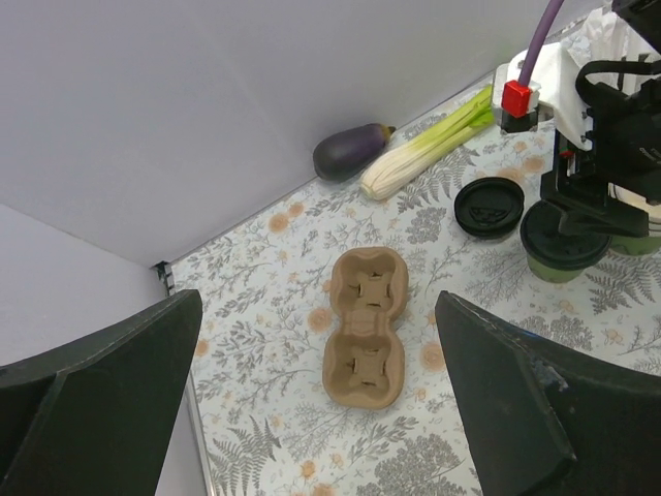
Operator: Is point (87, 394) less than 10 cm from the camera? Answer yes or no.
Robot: Yes
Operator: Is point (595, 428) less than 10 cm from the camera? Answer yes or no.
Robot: Yes
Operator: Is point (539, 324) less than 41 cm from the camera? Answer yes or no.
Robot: No
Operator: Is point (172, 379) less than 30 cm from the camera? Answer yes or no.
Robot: Yes
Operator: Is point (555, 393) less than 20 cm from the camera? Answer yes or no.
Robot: Yes
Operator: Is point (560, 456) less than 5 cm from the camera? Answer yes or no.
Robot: No
